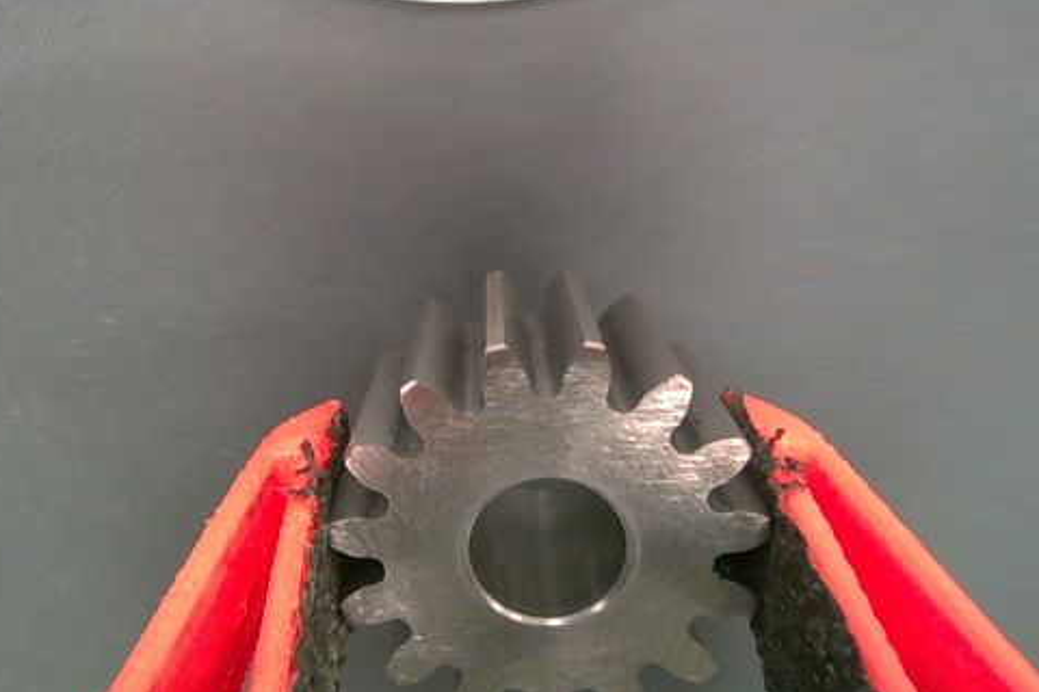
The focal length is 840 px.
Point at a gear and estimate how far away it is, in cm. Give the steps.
Location: (550, 537)
Edges: (348, 458), (744, 551)
Apparent span = √((744 − 348)² + (551 − 458)²) = 407 px
Physical span ≈ 3.8 cm
Distance from the camera = focal length × physical span / apparent span = 840 × 3.8 / 407 = 7.8 cm
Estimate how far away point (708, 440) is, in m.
0.07
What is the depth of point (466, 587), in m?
0.08
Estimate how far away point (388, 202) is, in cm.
13.1
